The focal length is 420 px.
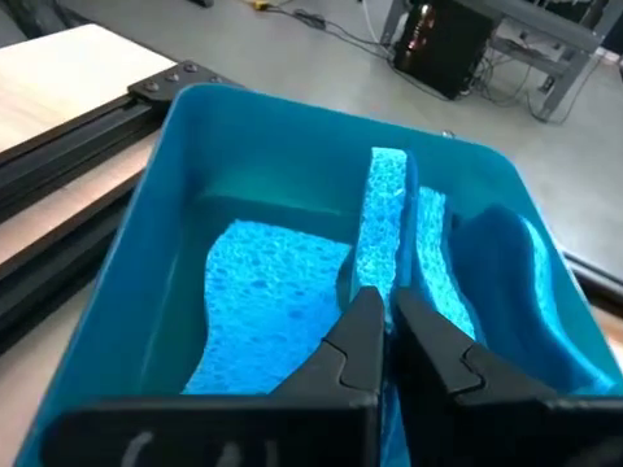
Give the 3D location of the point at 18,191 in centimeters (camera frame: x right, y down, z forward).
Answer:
(-14.4, -2.1, 22.1)

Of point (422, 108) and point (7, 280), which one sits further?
point (422, 108)

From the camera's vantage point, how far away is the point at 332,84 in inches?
91.28

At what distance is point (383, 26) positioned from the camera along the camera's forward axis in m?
2.856

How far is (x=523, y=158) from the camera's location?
86.77 inches

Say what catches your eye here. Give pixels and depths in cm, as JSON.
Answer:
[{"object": "blue sponge", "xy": [387, 221], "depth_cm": 11.5}]

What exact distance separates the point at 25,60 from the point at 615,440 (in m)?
0.383

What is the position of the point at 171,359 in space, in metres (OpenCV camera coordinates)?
(-0.059, 0.054, 0.184)

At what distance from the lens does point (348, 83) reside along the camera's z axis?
7.783 feet

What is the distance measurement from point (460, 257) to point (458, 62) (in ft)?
8.330

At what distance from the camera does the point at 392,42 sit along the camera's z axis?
2.715 metres

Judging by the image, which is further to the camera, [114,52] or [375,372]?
[114,52]

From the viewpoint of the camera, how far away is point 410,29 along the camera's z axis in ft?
8.016

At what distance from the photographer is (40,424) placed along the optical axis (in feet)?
0.336

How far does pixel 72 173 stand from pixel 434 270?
0.203m

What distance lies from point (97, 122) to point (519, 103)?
304.7cm

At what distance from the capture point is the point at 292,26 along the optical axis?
271.9 cm

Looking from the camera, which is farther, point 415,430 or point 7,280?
point 7,280
